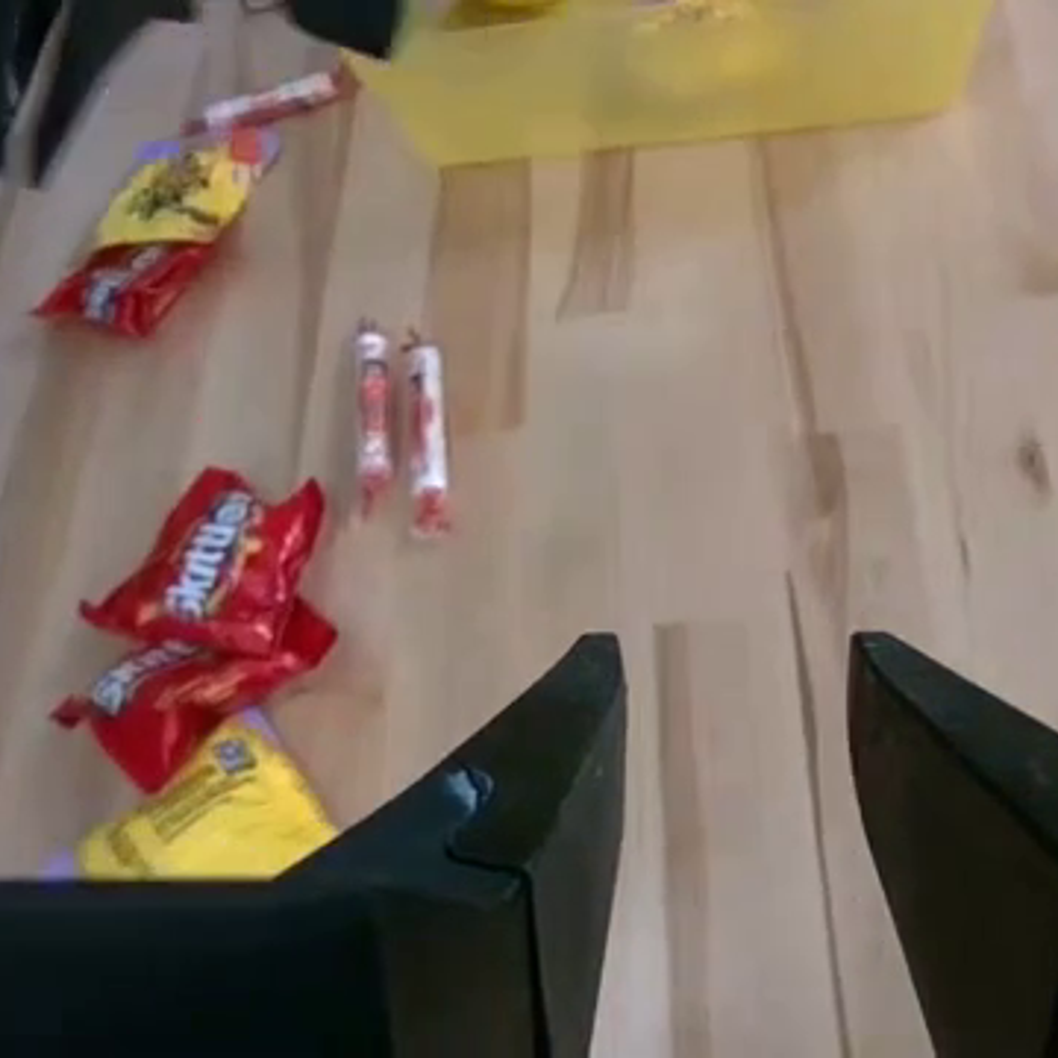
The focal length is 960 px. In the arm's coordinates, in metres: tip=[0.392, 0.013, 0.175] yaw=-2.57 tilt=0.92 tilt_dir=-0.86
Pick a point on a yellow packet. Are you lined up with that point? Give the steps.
Yellow packet: at (233, 824)
Where the gripper would land, going straight down: (820, 926)
Offset right in the picture: about -0.167 m
Offset up in the picture: about 0.028 m
Picture right, in the arm's axes = (cos(yaw), sin(yaw)) = (cos(-2.57), sin(-2.57)) = (-0.841, -0.541)
Picture up, in the arm's axes = (-sin(yaw), cos(yaw)) = (0.541, -0.841)
Move = offset right * picture right + offset up * picture up = -0.167 * (-0.841, -0.541) + 0.028 * (0.541, -0.841) = (0.156, 0.067) m
New position = tip + move = (0.392, 0.013) + (0.156, 0.067) = (0.548, 0.080) m
Distance to move = sqrt(0.156^2 + 0.067^2) = 0.170 m
Lined up (within 0.02 m)? 0.170 >= 0.02, so no
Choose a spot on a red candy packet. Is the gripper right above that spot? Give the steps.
Red candy packet: at (207, 598)
Where the gripper would land, going straight down: (820, 926)
Offset right in the picture: about -0.189 m
Offset up in the picture: about 0.099 m
Picture right, in the arm's axes = (cos(yaw), sin(yaw)) = (cos(-2.57), sin(-2.57)) = (-0.841, -0.541)
Picture up, in the arm's axes = (-sin(yaw), cos(yaw)) = (0.541, -0.841)
Move = offset right * picture right + offset up * picture up = -0.189 * (-0.841, -0.541) + 0.099 * (0.541, -0.841) = (0.213, 0.019) m
New position = tip + move = (0.392, 0.013) + (0.213, 0.019) = (0.605, 0.032) m
Distance to move = sqrt(0.213^2 + 0.019^2) = 0.214 m
Lined up (within 0.02 m)? 0.214 >= 0.02, so no
